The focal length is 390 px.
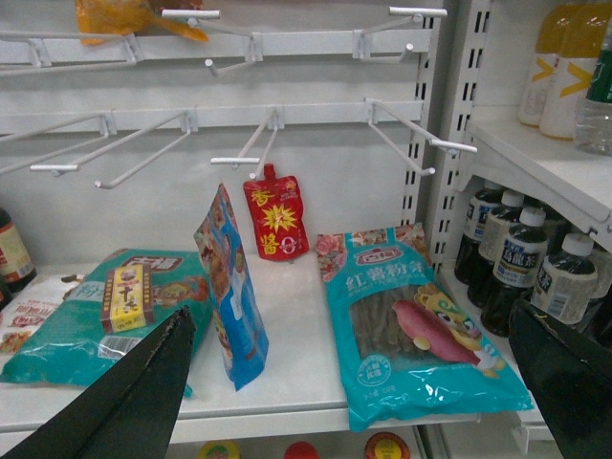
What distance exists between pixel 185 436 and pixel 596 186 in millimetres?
518

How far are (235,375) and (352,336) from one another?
0.160m

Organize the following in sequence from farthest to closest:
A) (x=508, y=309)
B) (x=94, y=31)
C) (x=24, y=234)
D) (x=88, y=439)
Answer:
(x=24, y=234) > (x=508, y=309) > (x=94, y=31) > (x=88, y=439)

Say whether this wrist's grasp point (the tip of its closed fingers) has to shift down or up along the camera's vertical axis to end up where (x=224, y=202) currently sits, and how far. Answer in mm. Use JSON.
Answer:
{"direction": "up", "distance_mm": 65}

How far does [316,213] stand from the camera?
0.713 m

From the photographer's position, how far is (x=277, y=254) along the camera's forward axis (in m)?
0.708

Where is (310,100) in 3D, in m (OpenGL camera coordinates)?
(-0.005, 0.217, -0.603)

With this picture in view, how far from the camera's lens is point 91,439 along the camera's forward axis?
0.198 feet

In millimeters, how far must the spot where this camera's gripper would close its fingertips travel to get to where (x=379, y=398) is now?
364

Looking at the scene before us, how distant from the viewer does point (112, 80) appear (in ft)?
1.857

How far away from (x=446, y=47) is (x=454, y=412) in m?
0.532

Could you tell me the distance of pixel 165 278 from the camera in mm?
578

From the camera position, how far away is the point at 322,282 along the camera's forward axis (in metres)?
0.659

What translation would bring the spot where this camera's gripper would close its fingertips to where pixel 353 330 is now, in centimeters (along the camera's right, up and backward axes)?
(4.5, -10.3, -42.5)

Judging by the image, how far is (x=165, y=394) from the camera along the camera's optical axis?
83 millimetres

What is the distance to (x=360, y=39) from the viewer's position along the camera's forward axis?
21.38 inches

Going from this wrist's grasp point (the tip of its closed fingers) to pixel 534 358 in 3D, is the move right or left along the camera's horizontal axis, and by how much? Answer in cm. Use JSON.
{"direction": "right", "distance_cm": 4.3}

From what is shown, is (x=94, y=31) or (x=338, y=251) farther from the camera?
(x=338, y=251)

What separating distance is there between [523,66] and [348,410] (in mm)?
575

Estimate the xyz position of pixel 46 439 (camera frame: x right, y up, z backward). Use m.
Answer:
(-0.042, -0.032, -0.061)

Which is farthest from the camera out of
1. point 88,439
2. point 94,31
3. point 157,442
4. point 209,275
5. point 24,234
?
point 24,234

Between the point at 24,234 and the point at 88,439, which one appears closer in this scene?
the point at 88,439

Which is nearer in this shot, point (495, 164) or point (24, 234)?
point (495, 164)

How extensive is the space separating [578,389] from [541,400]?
0.041 ft

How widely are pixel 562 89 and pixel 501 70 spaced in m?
0.127

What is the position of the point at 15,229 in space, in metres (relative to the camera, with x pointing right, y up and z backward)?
(-0.502, 0.017, -0.646)

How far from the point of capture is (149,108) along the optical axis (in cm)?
58.7
